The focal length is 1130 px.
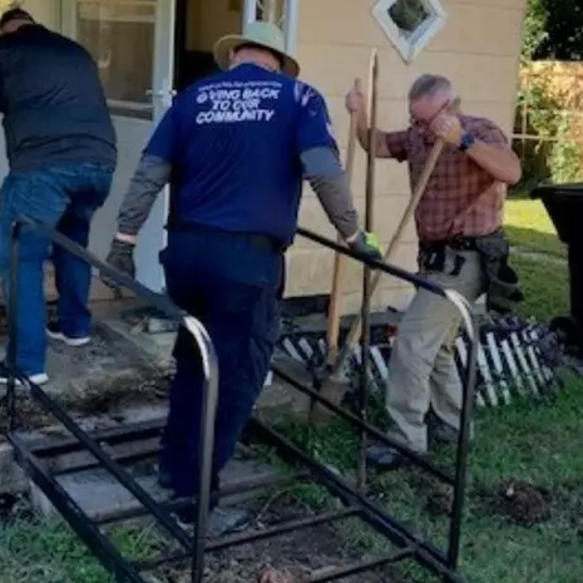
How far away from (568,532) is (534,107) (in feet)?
47.5

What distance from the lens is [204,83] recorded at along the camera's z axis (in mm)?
4148

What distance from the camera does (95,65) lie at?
606cm

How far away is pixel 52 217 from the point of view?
5369 mm

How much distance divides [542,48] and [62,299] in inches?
676

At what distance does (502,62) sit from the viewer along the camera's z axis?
7900 millimetres

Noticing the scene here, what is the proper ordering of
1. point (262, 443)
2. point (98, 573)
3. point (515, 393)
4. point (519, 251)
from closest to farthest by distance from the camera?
point (98, 573) → point (262, 443) → point (515, 393) → point (519, 251)

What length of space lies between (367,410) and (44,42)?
7.83 ft

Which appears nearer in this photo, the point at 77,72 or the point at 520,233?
the point at 77,72

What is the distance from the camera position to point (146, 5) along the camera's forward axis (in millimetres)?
6345

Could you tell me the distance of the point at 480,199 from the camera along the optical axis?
526cm

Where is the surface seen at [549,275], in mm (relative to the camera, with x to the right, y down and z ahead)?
(2343, -147, 10154)

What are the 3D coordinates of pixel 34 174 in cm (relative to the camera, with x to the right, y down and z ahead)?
(-119, -54, 530)

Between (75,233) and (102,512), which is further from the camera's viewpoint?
(75,233)

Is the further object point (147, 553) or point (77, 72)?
point (77, 72)

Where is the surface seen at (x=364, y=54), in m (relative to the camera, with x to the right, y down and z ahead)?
(0.46, -1.48, 7.09)

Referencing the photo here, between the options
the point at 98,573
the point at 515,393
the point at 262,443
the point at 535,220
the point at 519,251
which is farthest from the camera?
the point at 535,220

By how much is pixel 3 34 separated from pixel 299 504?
258 centimetres

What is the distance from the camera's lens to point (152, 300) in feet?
12.3

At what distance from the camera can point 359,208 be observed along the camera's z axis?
7.37m

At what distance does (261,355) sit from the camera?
13.9 ft

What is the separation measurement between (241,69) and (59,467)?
1.76 meters

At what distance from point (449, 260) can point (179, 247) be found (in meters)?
1.67
